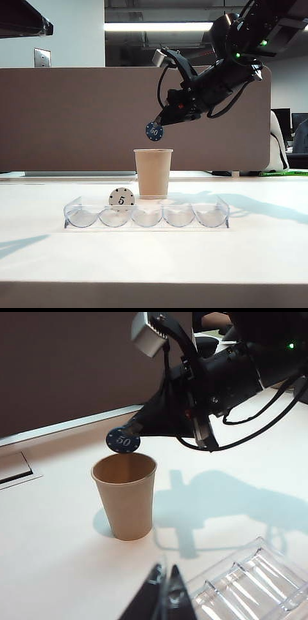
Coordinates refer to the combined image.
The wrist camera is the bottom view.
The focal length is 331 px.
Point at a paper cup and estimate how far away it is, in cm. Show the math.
Pixel: (126, 495)
Edges: (99, 494), (152, 498)
Size in pixels = sqrt((152 - 99)^2 + (498 - 494)^2) = 53 px
Real size: about 6.2 cm
Distance from the camera = focal length * real size / size in pixels = 331 * 6.2 / 53 = 38.7 cm
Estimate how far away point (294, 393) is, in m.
0.850
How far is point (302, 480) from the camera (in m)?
0.526
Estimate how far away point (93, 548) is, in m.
0.405
